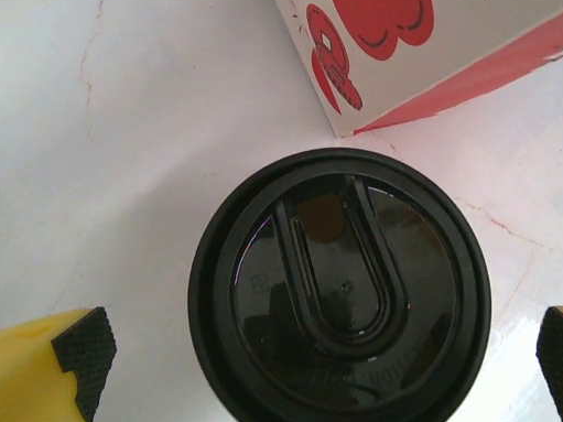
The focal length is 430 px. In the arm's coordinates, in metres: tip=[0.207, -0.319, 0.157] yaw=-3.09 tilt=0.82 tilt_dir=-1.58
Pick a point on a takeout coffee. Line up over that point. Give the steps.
Takeout coffee: at (339, 290)
Where the gripper would land: (317, 330)
Error right in the picture ≈ 0.007 m
Error up in the picture ≈ 0.011 m
Picture right, in the arm's axes = (cos(yaw), sin(yaw)) = (cos(-3.09), sin(-3.09)) = (-0.999, -0.052)
Picture up, in the arm's axes = (-sin(yaw), cos(yaw)) = (0.052, -0.999)
Move = error right × picture right + error up × picture up = 0.007 × (-0.999, -0.052) + 0.011 × (0.052, -0.999) = (-0.006, -0.011) m
New position = tip + move = (0.207, -0.319) + (-0.006, -0.011) = (0.201, -0.330) m
Length of the move = √((-0.006)² + (-0.011)²) = 0.013 m
Lined up to begin with (within 0.02 m)? 0.013 < 0.02, so yes
